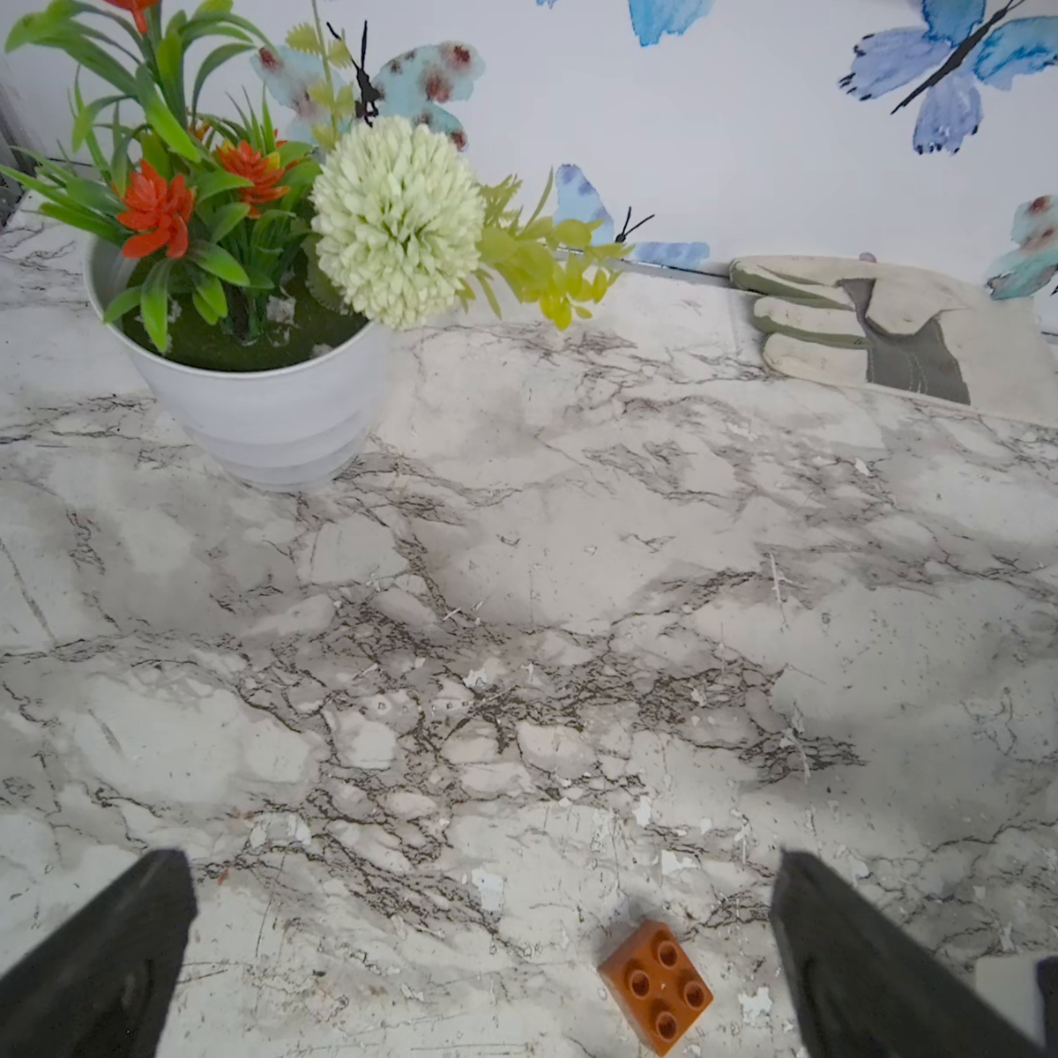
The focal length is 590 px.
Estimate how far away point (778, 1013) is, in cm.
25.9
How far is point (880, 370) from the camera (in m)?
0.424
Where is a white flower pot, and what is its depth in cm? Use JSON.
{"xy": [284, 424], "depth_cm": 25.9}
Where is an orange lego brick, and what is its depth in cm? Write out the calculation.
Position in the image: (660, 989)
Edges: (623, 1009), (692, 964)
Size in pixels = √((692 - 623)² + (1009 - 964)²) = 82 px
Physical size ≈ 3.3 cm
Depth = focal length × physical size / size in pixels = 590 × 3.3 / 82 = 23.7 cm
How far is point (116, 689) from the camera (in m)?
0.283
